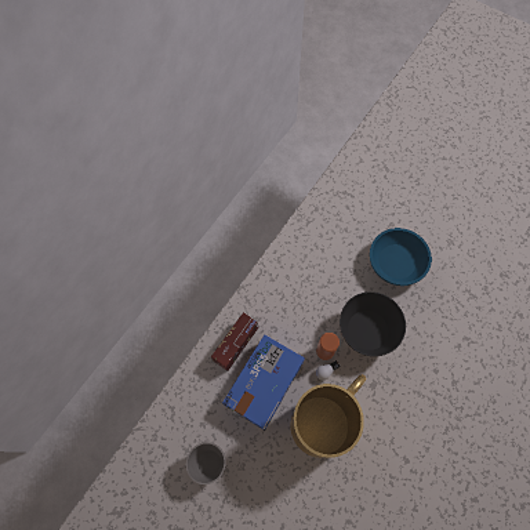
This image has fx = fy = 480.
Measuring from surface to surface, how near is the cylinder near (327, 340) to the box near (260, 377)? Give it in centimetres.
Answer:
2.2
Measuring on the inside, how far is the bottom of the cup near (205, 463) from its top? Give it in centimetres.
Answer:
3.5
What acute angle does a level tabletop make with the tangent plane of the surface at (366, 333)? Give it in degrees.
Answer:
0
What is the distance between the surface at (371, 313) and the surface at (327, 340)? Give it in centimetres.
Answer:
10.1
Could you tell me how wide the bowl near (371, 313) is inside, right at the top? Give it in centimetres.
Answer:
8.7
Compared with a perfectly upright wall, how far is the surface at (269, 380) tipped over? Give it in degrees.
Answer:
90
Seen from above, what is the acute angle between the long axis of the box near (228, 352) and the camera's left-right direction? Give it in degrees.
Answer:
56
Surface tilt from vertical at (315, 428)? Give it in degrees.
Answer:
90
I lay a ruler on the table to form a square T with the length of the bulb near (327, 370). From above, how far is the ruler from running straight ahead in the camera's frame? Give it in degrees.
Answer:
30
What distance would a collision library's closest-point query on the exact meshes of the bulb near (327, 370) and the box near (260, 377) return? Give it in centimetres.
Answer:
2.0
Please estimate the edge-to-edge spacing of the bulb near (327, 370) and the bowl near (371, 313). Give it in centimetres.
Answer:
2.7
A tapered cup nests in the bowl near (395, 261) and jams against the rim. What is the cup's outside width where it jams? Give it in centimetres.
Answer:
8.2
